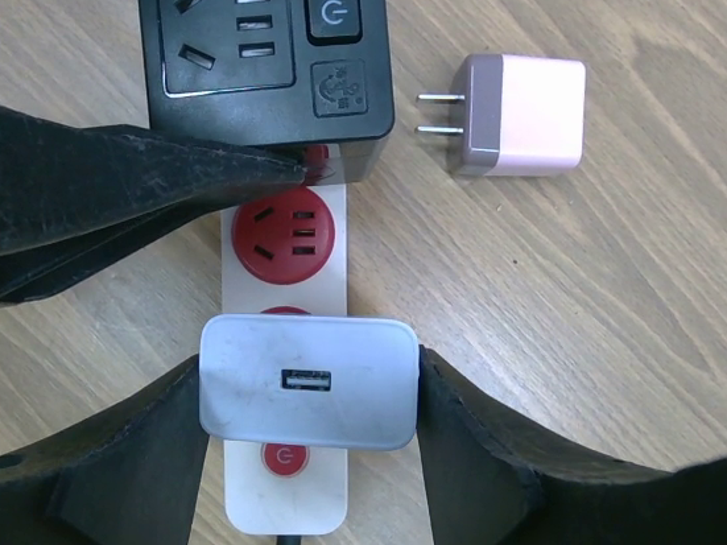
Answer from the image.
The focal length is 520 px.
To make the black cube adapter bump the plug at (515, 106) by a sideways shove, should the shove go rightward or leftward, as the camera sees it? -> Rightward
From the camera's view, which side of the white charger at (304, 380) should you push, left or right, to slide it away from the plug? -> Right
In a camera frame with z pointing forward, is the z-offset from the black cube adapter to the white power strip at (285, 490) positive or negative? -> Positive
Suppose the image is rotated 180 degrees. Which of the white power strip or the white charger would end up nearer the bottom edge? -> The white charger
